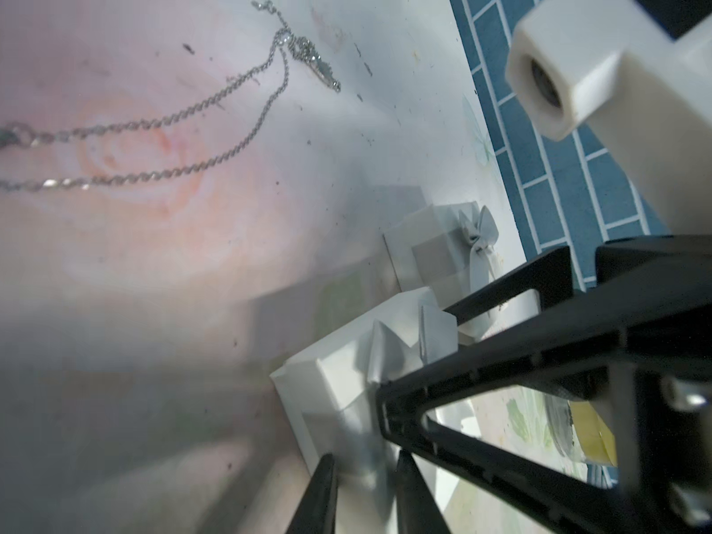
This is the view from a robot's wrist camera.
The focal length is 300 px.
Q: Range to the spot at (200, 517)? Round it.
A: Roughly 0.08 m
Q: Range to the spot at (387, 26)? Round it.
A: Roughly 0.25 m
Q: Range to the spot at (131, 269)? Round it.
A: Roughly 0.09 m
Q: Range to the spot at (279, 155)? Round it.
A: Roughly 0.13 m
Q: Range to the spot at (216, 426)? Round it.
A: Roughly 0.09 m
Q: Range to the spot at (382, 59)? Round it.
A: Roughly 0.23 m
